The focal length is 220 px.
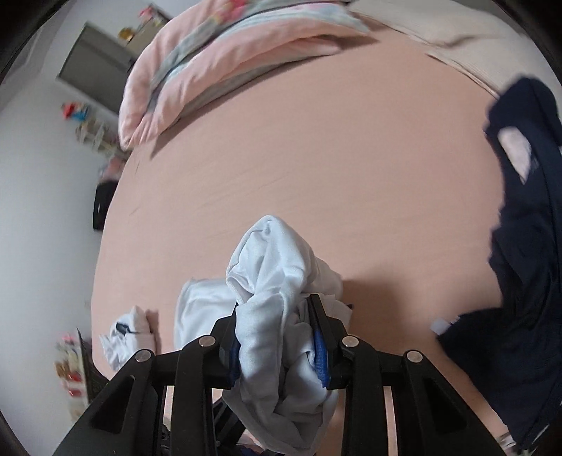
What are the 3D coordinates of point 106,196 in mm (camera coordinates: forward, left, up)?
(1579, 1697, 465)

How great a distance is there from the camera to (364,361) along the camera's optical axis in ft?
0.208

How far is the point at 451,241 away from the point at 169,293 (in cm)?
46.6

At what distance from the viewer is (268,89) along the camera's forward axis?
1.509 ft

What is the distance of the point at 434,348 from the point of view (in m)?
0.157

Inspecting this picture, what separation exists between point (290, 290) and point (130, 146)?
896mm

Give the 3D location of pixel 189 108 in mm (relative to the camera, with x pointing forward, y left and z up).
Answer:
(645, 344, 506)

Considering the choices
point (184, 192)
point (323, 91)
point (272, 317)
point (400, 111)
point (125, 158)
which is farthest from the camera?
point (125, 158)

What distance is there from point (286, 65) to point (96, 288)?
45.90 inches

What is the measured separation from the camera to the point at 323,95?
350 mm

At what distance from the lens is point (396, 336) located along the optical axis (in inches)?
7.22

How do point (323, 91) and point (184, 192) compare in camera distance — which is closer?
point (323, 91)

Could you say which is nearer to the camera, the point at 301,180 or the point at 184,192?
the point at 301,180

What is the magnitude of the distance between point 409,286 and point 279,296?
6.58 inches

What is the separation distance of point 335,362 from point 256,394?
35 millimetres

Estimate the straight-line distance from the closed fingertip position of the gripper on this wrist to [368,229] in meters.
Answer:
0.154

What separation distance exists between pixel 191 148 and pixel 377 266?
1.896ft

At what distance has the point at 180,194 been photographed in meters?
0.488

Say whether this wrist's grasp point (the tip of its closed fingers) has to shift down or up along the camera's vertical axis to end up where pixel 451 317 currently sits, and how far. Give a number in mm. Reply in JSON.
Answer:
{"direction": "down", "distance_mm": 36}

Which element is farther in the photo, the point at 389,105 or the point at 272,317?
the point at 389,105

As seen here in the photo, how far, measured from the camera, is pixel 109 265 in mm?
666

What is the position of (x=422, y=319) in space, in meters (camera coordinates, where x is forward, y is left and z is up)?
(0.175, -0.141, -0.075)

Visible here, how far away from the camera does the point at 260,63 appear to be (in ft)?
1.481

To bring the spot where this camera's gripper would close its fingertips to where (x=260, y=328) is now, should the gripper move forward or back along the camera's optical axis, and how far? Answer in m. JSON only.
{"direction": "back", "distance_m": 0.048}

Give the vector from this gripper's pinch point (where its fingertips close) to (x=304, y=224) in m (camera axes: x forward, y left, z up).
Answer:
(0.152, -0.029, 0.062)

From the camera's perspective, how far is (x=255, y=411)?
74 millimetres

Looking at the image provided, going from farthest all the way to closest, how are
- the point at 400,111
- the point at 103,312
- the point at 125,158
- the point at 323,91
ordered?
the point at 125,158 > the point at 103,312 > the point at 323,91 > the point at 400,111
